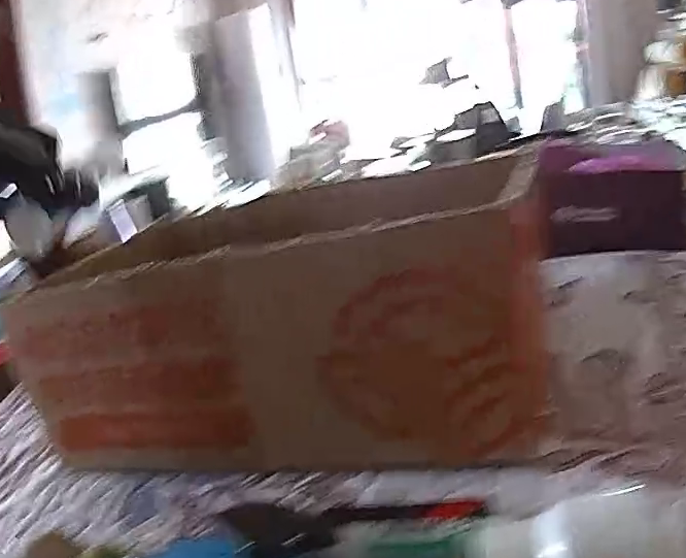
70 cm — is pixel (x=375, y=250) closer than that to the camera? True or false?
Answer: true
farther from camera: pixel (x=54, y=95) or pixel (x=194, y=354)?
Answer: pixel (x=54, y=95)
Looking at this photo, what's the depth of pixel (x=67, y=84) (centimetres)? No need to be exact.
Answer: 321 cm
How far into the scene is pixel (x=115, y=30), counting from the camera (centimetres)? No need to be exact.
Answer: 360 cm
Is pixel (x=382, y=119) nearer the camera than pixel (x=575, y=279) is? True or false?
Answer: false
Measure how far pixel (x=375, y=250) and pixel (x=194, y=354) are from each other. Answer in centimetres. No need to be exact.
Answer: 12 cm
